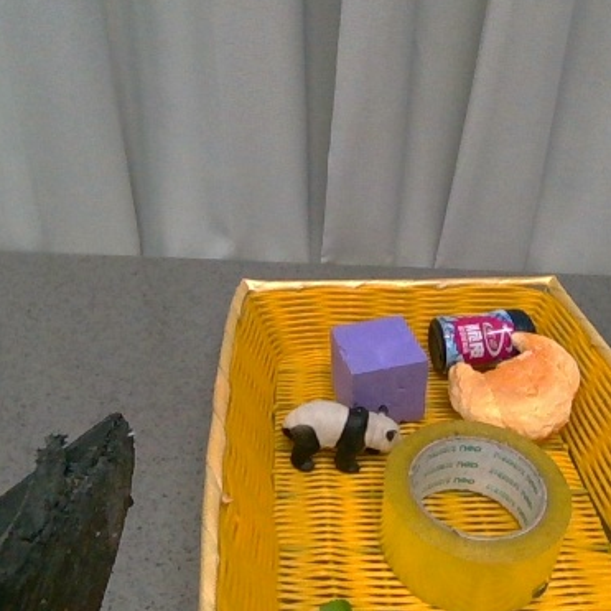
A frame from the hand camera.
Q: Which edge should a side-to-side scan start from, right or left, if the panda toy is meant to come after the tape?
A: right
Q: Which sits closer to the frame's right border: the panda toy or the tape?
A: the tape
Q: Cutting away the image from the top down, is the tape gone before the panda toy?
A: no
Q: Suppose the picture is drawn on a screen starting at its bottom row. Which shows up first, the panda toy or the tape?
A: the tape
